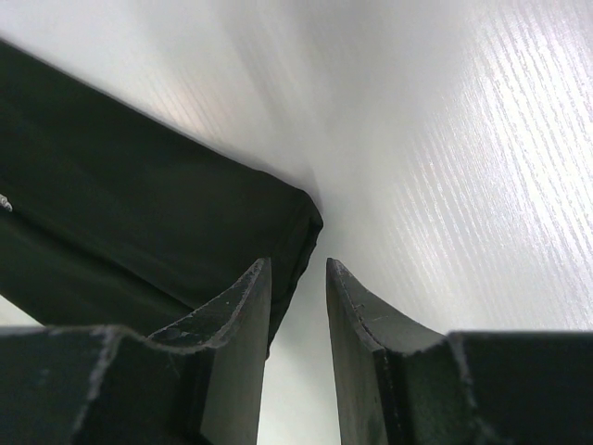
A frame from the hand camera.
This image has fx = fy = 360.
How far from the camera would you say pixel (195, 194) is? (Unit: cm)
22.5 cm
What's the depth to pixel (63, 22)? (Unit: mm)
213 mm
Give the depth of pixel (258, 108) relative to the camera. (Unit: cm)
18.9 cm
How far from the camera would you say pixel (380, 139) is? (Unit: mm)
173 mm
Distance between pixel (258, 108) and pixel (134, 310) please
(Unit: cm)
19.7 cm
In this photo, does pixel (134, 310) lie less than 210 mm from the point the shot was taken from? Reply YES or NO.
NO
